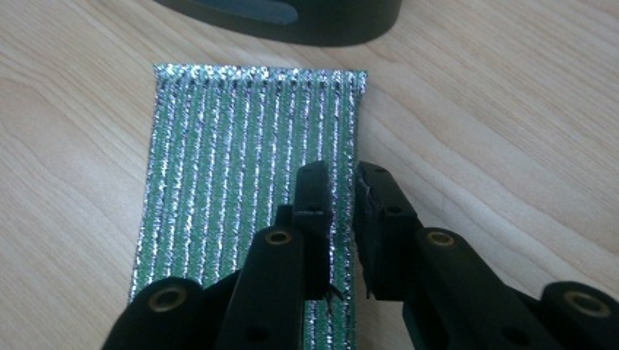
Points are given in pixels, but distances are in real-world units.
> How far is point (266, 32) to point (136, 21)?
6.7 centimetres or so.
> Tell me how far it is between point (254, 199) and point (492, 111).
Somewhere around 11.6 centimetres.
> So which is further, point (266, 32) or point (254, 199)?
point (266, 32)
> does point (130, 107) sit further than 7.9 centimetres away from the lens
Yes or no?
Yes.
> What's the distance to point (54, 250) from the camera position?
13.6 centimetres from the camera.
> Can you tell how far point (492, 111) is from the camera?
Close to 14.6 centimetres.
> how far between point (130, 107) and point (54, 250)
My estimate is 7.0 centimetres.
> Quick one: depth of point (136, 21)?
It's roughly 15.7 centimetres from the lens.
